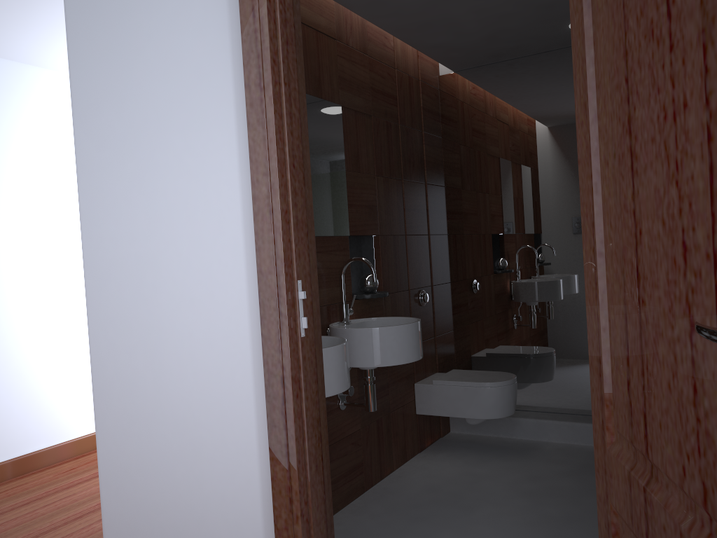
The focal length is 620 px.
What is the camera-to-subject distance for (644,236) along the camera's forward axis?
819 mm

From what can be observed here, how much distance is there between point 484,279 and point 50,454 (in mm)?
2918

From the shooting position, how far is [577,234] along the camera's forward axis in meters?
3.69

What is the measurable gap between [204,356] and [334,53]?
186 cm

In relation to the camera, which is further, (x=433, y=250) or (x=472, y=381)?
(x=433, y=250)

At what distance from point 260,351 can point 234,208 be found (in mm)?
371

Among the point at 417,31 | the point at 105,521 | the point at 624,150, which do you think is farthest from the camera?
the point at 417,31

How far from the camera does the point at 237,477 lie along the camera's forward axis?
1.64 m

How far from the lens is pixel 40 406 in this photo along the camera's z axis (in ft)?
12.5

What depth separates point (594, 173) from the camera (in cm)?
102

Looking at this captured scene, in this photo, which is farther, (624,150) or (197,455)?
(197,455)

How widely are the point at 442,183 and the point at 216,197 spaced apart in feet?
8.61

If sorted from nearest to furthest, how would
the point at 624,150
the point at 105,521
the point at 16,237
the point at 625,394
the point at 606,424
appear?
the point at 624,150 < the point at 625,394 < the point at 606,424 < the point at 105,521 < the point at 16,237

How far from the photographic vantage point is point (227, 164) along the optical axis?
1599 millimetres

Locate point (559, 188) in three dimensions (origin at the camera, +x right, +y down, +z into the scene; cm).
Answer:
(120, -48, 373)

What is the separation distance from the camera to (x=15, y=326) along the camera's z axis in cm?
369

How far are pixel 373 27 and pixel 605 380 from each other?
9.12 ft

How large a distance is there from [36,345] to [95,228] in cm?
232

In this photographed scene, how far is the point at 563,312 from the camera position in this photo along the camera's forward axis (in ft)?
12.3

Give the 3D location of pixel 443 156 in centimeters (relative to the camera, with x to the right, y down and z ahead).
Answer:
(56, -74, 409)

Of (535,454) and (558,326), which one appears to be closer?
(535,454)

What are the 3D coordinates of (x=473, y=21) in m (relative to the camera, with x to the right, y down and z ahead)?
(0.59, -1.26, 3.16)

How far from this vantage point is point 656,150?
761 mm
